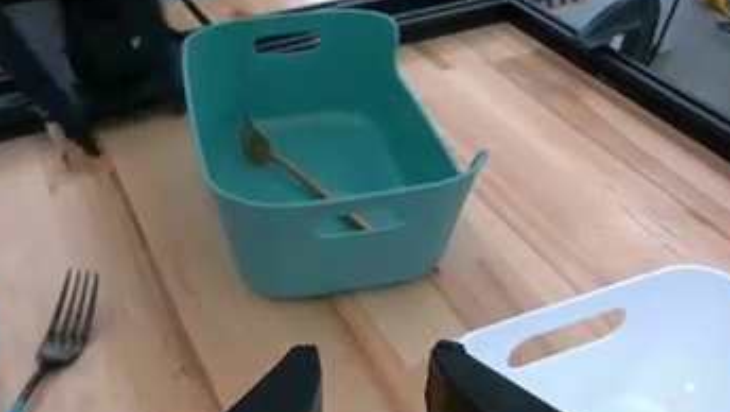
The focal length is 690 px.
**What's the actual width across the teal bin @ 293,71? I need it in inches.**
6.0

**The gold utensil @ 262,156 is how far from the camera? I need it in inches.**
18.8

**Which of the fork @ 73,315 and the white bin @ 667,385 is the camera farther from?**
fork

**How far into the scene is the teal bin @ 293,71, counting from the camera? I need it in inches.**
19.4

